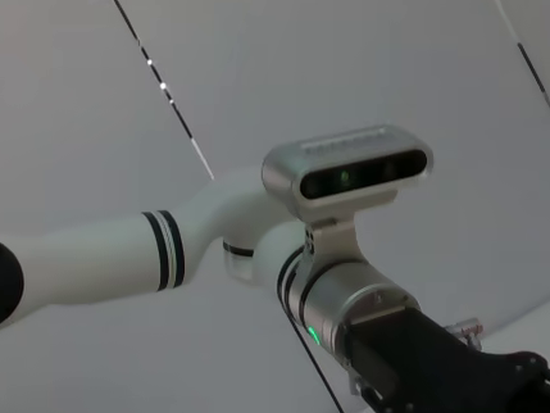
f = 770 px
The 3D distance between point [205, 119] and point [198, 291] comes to 198 mm.
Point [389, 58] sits 920 mm from the camera.
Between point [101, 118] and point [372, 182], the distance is 489 mm.
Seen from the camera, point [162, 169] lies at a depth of 886 mm.
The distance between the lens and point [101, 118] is 876 mm.
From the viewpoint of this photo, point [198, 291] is 894 mm away.
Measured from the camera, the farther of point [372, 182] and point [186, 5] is point [186, 5].
